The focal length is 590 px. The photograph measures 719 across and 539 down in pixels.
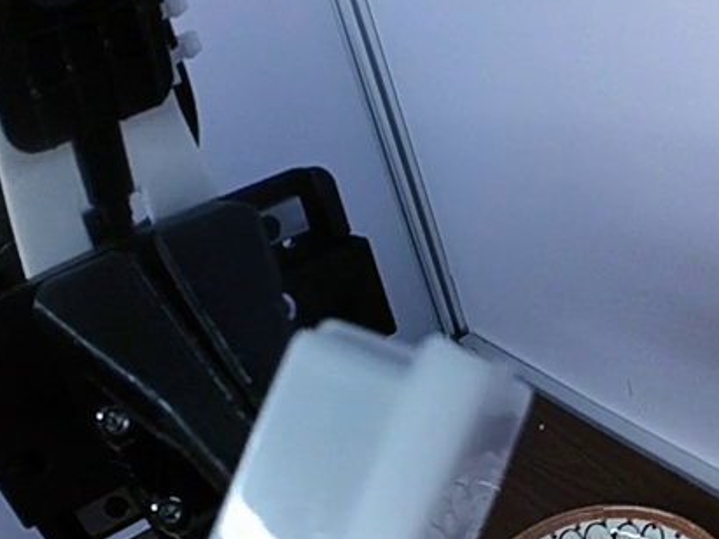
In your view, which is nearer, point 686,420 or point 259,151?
point 686,420

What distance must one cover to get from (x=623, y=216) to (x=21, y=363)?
445 millimetres

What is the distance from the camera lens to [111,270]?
9.7 cm

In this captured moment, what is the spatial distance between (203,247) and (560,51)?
1.336 ft

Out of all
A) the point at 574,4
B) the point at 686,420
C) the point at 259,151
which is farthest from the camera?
the point at 259,151

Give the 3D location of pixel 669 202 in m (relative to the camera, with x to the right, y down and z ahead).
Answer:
(0.227, -0.050, 0.394)

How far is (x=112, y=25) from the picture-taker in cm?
9.5

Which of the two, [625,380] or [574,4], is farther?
[625,380]

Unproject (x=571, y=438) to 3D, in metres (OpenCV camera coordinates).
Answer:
(0.205, 0.168, 0.543)

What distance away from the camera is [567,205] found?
19.79 inches

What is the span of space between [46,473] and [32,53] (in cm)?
8.2

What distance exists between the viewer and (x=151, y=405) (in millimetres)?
76

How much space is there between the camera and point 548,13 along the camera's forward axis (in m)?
0.41

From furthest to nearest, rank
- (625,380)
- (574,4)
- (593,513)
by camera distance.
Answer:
1. (625,380)
2. (593,513)
3. (574,4)

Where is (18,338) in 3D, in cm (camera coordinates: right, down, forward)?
(-6.4, 1.3, 9.8)

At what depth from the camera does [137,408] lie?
0.08 meters

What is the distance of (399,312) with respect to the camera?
780 mm

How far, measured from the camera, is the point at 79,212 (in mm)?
114

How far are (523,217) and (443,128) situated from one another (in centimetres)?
13.7

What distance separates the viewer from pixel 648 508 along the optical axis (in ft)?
1.30

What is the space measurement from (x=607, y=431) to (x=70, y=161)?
1.862 ft

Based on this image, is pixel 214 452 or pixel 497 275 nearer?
pixel 214 452

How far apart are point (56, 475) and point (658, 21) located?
0.40 metres
